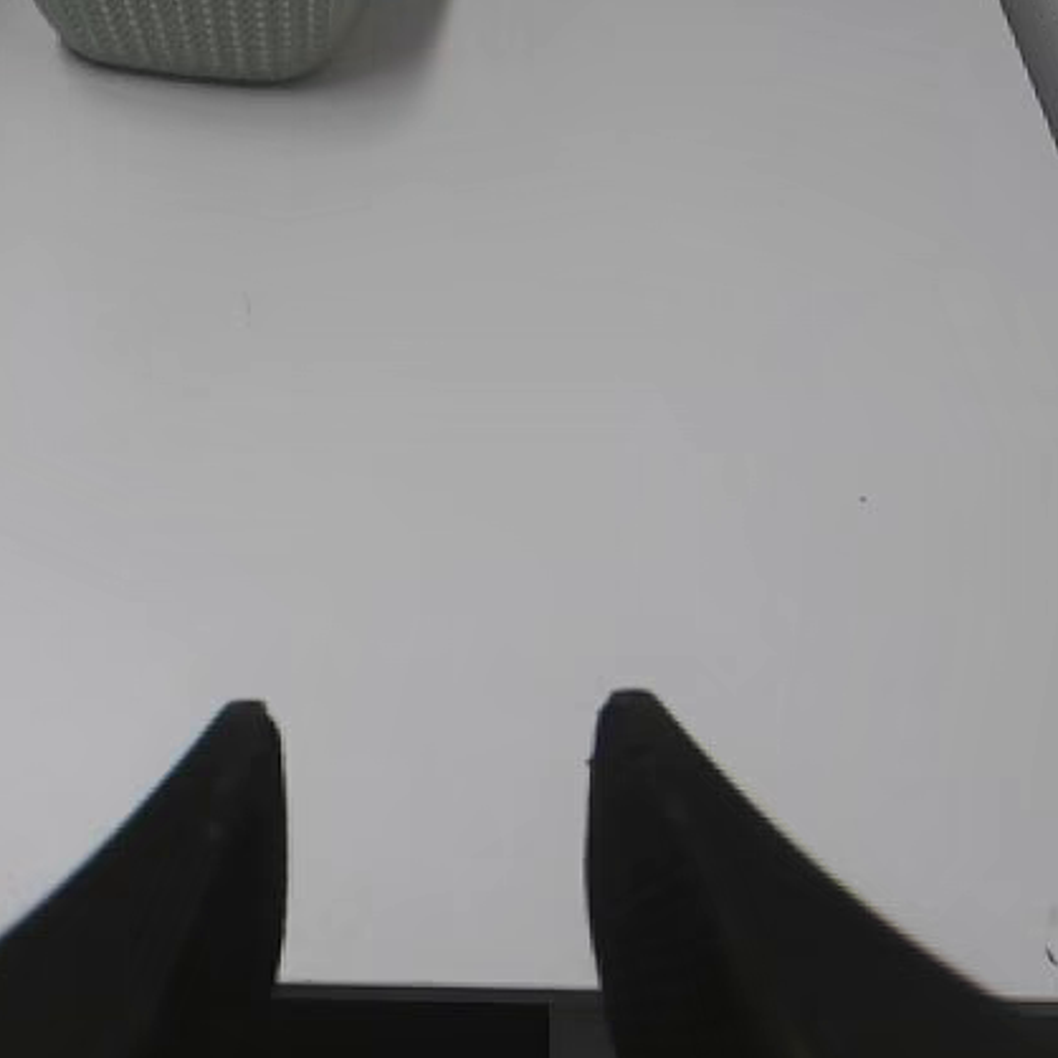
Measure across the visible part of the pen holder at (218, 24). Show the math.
Actual span ≈ 11.9 cm
Edge pixels: (51, 25), (350, 25)
Apparent span = 350 - 51 = 299 px
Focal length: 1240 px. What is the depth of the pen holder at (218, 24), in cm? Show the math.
Distance from the camera = focal length * actual span / apparent span = 1240 * 11.9 / 299 = 49.4 cm
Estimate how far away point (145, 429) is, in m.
0.41
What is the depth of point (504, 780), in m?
0.35
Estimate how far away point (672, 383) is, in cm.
43.7
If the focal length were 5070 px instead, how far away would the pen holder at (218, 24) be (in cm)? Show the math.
Distance from the camera = focal length * actual span / apparent span = 5070 * 11.9 / 299 = 201.8 cm
